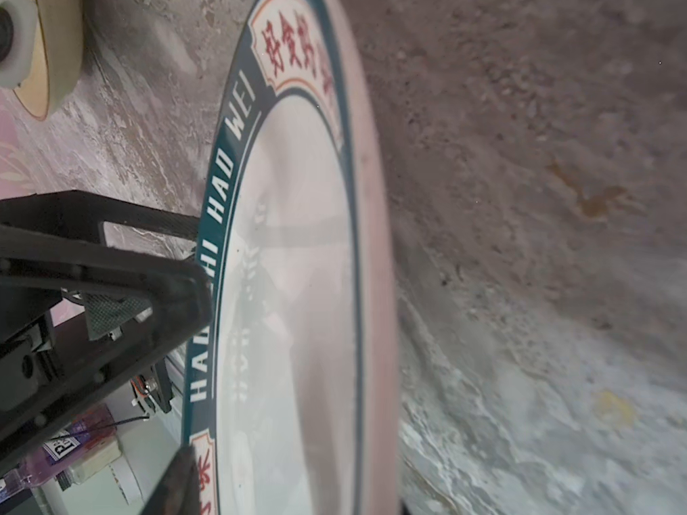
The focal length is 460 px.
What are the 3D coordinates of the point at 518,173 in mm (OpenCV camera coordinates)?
(37, -18, 105)

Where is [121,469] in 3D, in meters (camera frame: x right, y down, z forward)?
(-0.405, 0.359, 0.810)

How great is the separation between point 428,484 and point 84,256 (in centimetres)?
13.9

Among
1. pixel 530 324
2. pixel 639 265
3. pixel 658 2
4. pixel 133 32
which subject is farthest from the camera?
pixel 133 32

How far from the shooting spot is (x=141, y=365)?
4.39 inches

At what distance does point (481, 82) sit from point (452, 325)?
2.51 inches

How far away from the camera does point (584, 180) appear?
0.097 m

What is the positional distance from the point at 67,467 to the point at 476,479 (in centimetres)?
79.9

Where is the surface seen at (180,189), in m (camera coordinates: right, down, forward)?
(-0.086, -0.033, 0.227)

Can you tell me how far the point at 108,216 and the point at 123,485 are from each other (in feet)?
2.609

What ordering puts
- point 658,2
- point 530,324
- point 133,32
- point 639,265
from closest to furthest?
1. point 658,2
2. point 639,265
3. point 530,324
4. point 133,32

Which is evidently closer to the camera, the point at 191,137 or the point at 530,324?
the point at 530,324

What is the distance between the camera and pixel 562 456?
0.430ft

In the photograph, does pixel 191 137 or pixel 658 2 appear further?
pixel 191 137

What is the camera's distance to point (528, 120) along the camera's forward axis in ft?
0.325

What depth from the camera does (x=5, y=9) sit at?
0.430ft

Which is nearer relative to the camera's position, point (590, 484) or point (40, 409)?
point (40, 409)

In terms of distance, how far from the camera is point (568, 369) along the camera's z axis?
0.119 m

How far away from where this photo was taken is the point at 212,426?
6.28 inches

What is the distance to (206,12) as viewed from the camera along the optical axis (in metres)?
0.154

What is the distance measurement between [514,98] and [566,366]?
6.0 cm

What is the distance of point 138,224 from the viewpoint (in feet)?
0.645

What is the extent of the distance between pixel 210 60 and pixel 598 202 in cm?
13.5
